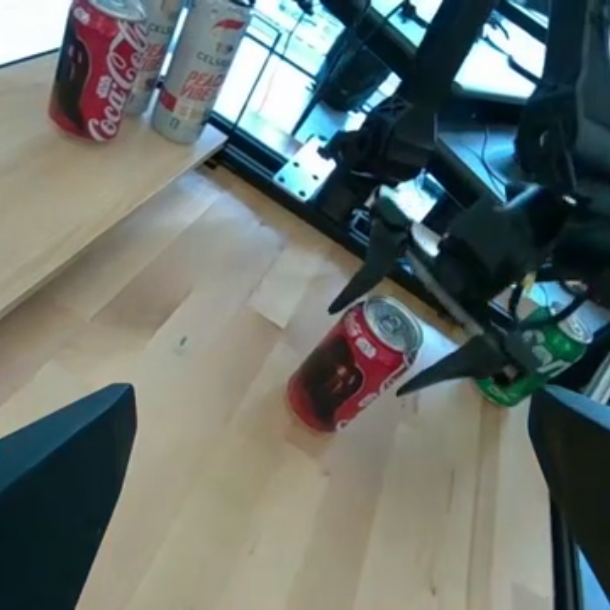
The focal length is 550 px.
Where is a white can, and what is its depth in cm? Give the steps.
Pixel: (219, 41)
Edge pixels: (173, 56), (226, 75)
Span in pixels = sqrt((226 - 173)^2 + (75 - 56)^2) = 56 px
Physical span ≈ 5.3 cm
Depth = focal length * physical span / span in pixels = 550 * 5.3 / 56 = 52.1 cm
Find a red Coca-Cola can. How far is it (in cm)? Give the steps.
Pixel: (363, 354)
Edge pixels: (326, 337), (381, 392)
Span in pixels = sqrt((381 - 326)^2 + (392 - 337)^2) = 78 px
Physical span ≈ 6.0 cm
Depth = focal length * physical span / span in pixels = 550 * 6.0 / 78 = 42.3 cm
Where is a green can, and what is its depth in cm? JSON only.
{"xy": [558, 341], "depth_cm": 55.1}
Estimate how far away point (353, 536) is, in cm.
43.0
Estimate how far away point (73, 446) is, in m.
0.081
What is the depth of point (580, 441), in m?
0.090
